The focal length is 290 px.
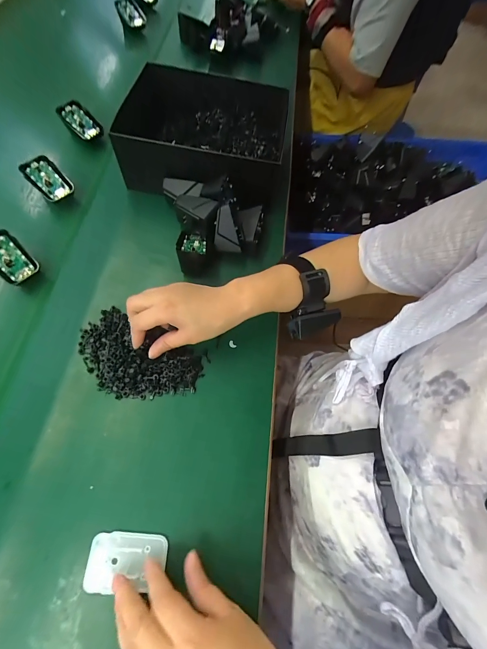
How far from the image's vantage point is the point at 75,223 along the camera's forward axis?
444mm

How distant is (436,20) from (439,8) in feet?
0.132

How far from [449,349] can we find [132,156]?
1.446 ft

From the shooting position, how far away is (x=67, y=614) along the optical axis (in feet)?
0.825

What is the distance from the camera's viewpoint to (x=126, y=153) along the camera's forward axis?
15.84 inches

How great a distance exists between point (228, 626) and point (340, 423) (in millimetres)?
205

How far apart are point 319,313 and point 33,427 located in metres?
0.375

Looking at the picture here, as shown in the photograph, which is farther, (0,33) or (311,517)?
(0,33)

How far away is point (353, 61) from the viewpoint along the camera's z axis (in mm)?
640

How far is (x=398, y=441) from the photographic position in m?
0.222

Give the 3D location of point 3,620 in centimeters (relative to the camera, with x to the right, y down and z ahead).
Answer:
(-20.4, 25.2, 24.5)

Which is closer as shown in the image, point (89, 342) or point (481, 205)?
point (481, 205)

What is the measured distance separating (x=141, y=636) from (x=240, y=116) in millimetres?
644

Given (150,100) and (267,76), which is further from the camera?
(267,76)

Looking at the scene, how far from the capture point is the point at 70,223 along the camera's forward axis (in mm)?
443

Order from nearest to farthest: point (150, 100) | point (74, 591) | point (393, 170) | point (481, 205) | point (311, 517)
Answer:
1. point (481, 205)
2. point (74, 591)
3. point (311, 517)
4. point (150, 100)
5. point (393, 170)

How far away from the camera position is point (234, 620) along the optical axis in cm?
21.9

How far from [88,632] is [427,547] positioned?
28.8 centimetres

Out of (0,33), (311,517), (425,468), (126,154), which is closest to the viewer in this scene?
(425,468)

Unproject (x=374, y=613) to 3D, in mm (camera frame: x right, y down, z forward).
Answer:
(158, 349, 343)

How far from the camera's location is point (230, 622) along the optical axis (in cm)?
21.6

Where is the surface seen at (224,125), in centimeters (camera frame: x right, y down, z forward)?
(-3.2, -32.6, 47.6)

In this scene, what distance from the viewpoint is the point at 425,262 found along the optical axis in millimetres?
264
